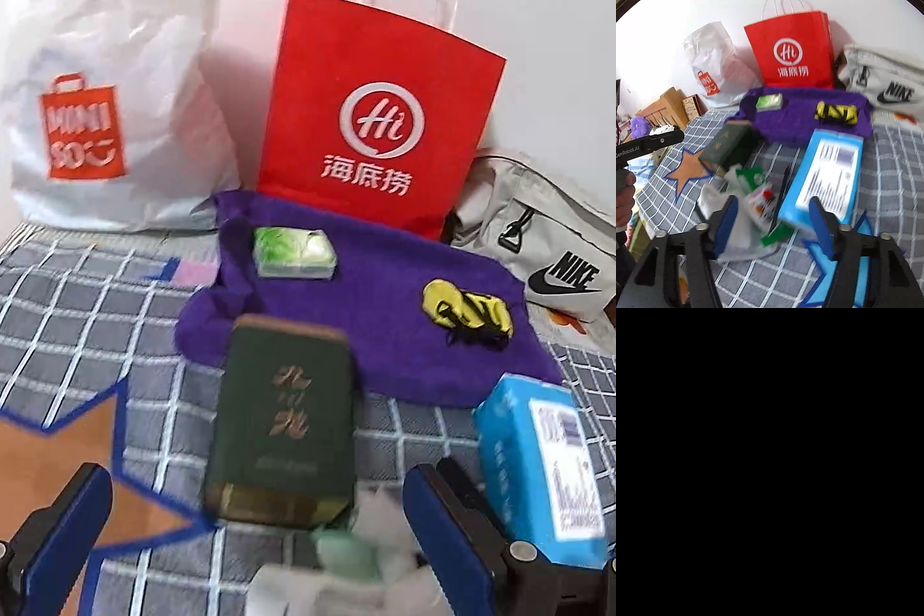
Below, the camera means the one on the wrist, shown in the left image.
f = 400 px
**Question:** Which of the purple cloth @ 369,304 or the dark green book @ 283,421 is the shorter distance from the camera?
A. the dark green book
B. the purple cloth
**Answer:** A

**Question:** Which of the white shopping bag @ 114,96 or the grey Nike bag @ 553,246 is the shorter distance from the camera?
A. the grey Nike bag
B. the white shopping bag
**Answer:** B

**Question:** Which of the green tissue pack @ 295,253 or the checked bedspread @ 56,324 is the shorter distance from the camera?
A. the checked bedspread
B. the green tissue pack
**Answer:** A

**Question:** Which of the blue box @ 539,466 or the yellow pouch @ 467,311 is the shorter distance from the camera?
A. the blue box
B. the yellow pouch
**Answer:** A

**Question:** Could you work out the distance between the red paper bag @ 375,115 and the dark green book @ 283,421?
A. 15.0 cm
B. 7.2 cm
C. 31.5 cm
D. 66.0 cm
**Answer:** C

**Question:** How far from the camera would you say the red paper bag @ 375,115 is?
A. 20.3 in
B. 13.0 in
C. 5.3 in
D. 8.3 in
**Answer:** B

